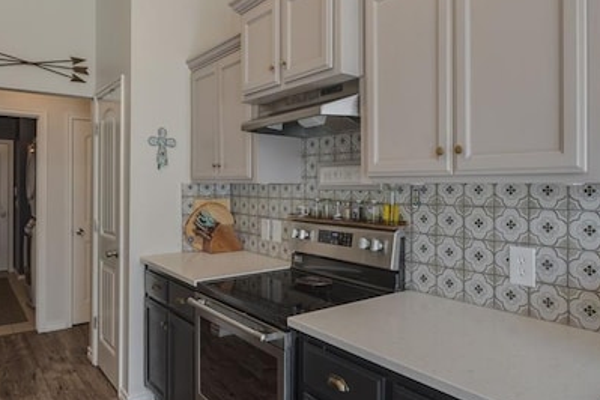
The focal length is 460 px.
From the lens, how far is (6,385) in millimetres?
3146

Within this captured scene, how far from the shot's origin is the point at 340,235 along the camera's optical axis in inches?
86.5

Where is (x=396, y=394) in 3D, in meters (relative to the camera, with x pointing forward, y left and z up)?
(1.22, -0.26, -0.51)

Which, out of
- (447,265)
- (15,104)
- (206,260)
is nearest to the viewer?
(447,265)

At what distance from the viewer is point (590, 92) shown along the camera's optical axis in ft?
3.68

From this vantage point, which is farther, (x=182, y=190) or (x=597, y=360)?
(x=182, y=190)

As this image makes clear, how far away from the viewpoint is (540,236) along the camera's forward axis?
1523mm

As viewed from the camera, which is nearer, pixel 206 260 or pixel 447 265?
pixel 447 265

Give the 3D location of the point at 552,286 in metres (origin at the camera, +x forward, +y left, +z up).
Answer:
(1.50, -0.83, -0.28)

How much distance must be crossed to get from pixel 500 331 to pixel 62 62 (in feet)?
11.0

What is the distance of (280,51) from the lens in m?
2.02

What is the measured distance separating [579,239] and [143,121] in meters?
2.40

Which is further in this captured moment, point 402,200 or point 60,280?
point 60,280

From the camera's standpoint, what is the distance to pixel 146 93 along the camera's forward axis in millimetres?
2839

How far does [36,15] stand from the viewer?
10.6 ft

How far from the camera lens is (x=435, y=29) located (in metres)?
1.46

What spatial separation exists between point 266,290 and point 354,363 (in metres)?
0.77

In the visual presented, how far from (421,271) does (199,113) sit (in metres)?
1.75

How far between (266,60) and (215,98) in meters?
0.71

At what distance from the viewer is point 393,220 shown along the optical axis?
2.03 metres

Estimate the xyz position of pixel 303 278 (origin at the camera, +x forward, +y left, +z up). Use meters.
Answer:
(2.28, -0.02, -0.39)

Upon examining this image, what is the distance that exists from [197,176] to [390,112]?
5.45 ft

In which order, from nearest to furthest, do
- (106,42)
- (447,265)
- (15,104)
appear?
(447,265), (106,42), (15,104)
